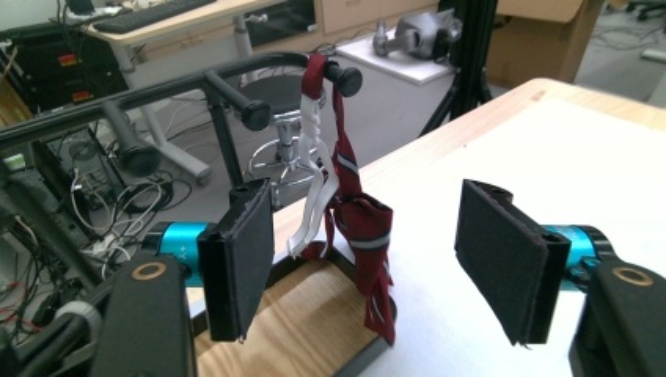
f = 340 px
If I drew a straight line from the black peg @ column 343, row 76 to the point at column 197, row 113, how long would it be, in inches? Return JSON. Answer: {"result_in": 81.3}
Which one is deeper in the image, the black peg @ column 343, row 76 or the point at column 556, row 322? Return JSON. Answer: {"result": "point at column 556, row 322"}
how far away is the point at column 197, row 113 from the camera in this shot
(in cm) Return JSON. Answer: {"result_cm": 201.3}
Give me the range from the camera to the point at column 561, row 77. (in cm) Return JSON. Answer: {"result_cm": 174.9}
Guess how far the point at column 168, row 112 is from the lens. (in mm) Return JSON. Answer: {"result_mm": 2069}
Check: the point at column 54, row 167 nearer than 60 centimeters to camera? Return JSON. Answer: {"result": false}
